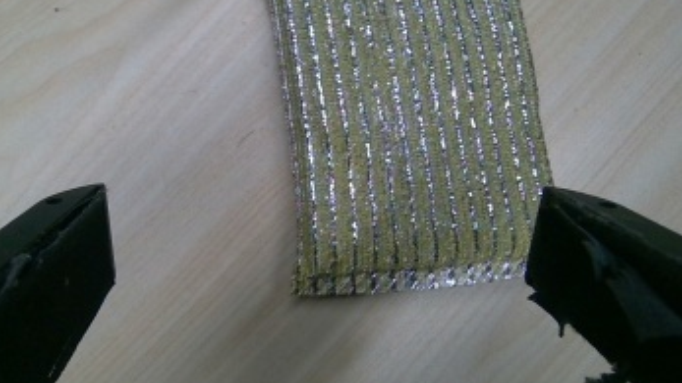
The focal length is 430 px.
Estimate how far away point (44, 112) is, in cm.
15.8
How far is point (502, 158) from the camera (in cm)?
14.4
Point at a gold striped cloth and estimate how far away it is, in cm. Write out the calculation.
Location: (421, 169)
Opposite edges: (291, 128), (535, 101)
Size in pixels = sqrt((535 - 291)^2 + (128 - 101)^2) = 245 px
Physical size: about 8.6 cm
Distance = focal length * physical size / size in pixels = 430 * 8.6 / 245 = 15.1 cm
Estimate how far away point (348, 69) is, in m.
0.153
